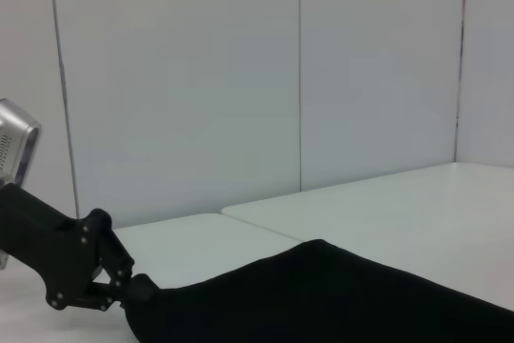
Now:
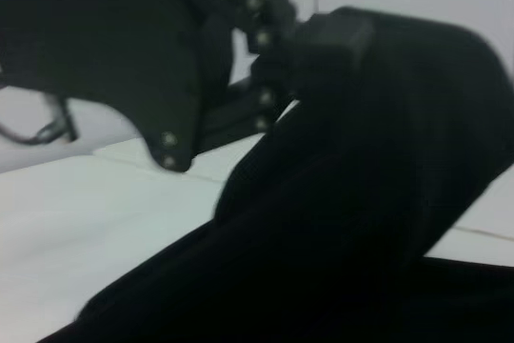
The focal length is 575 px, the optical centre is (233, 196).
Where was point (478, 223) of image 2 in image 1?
out of view
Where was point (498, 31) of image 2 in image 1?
out of view
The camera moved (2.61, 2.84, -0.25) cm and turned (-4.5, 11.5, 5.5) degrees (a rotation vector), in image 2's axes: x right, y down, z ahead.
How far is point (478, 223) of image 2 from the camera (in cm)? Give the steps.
Match in image 1: out of view, so can't triangulate
Depth by eye ≈ 47.3 cm
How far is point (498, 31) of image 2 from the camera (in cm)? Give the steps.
Match in image 1: out of view, so can't triangulate
Depth by eye ≈ 95.5 cm
